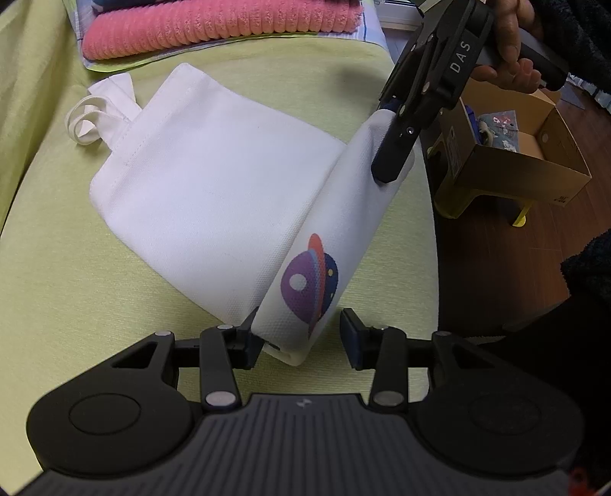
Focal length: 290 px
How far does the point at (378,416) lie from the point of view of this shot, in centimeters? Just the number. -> 5.5
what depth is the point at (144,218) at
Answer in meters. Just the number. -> 0.187
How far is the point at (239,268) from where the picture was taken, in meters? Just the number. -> 0.175
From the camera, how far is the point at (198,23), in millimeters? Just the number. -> 300
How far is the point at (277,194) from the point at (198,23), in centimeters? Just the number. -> 34.6
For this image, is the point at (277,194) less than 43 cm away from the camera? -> yep
